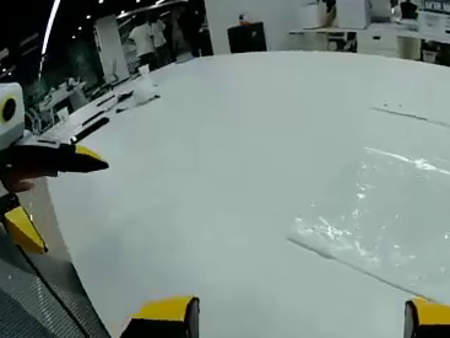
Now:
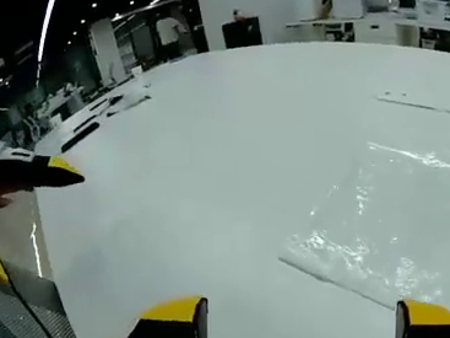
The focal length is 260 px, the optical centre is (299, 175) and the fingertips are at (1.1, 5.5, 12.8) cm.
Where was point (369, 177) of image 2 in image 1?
[365, 177]
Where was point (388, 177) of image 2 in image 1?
[383, 177]
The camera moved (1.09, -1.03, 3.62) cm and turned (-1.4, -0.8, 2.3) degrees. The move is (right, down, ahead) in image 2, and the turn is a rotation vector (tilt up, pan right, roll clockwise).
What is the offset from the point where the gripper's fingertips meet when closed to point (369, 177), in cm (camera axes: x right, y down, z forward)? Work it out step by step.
Same point in image 1: (365, 177)
Lens distortion: small
Without the rotation = (365, 177) rotated by (1.4, 0.8, -2.3) degrees = (369, 168)
Shift in y = 168 - 177 = -9 px, too small to triangulate
Depth by eye ~ 29.2 cm
Right of the camera ~ 8.1 cm
Down from the camera ~ 0.3 cm
From the fingertips = (right, down, depth) - fingertips = (8.1, 0.3, 29.2) - (1.1, 5.5, 12.8) = (7.0, -5.2, 16.4) cm
Between the fingers? no
